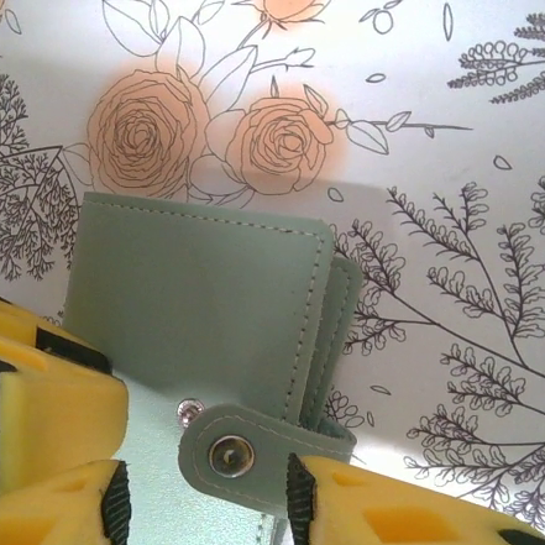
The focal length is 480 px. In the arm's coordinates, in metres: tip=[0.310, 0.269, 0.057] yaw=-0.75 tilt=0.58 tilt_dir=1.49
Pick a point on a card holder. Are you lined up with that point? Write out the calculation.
Card holder: at (199, 298)
Going straight down, the gripper lands at: (229, 459)
Gap right in the picture ≈ -0.011 m
Gap up in the picture ≈ 0.035 m
Picture right, in the arm's axes = (cos(yaw), sin(yaw)) = (cos(-0.75), sin(-0.75)) = (0.732, -0.682)
Picture up, in the arm's axes = (-sin(yaw), cos(yaw)) = (0.682, 0.732)
Move = gap right * picture right + gap up * picture up = -0.011 * (0.732, -0.682) + 0.035 * (0.682, 0.732) = (0.016, 0.033) m
New position = tip + move = (0.310, 0.269) + (0.016, 0.033) = (0.326, 0.302) m
Distance to move = sqrt(0.016^2 + 0.033^2) = 0.037 m
Lined up (within 0.02 m)? 0.037 >= 0.02, so no
